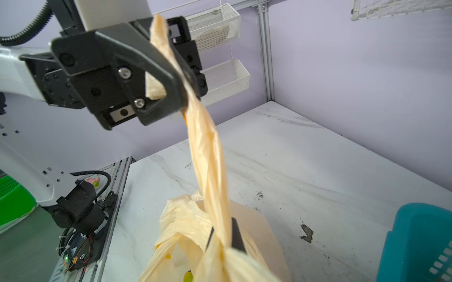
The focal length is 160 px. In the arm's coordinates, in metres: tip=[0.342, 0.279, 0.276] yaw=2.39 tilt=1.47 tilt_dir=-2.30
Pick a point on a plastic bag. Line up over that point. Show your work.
Plastic bag: pixel (248, 265)
Where the gripper would land: (221, 226)
Error right in the picture ≈ 0.015 m
Error up in the picture ≈ -0.027 m
Picture right, in the arm's axes = (cos(yaw), sin(yaw)) = (cos(2.39), sin(2.39)) = (-0.731, 0.683)
Picture up, in the arm's axes = (-sin(yaw), cos(yaw)) = (-0.683, -0.731)
Move = error right · picture right + error up · picture up = 0.015 · (-0.731, 0.683) + (-0.027) · (-0.683, -0.731) = (0.007, 0.030) m
New position = tip + move = (0.342, 0.279) + (0.007, 0.030) = (0.349, 0.309) m
Distance to move = √(0.007² + 0.030²) = 0.031 m
Lined up before the move (within 0.02 m)? 0.031 ≥ 0.02, so no
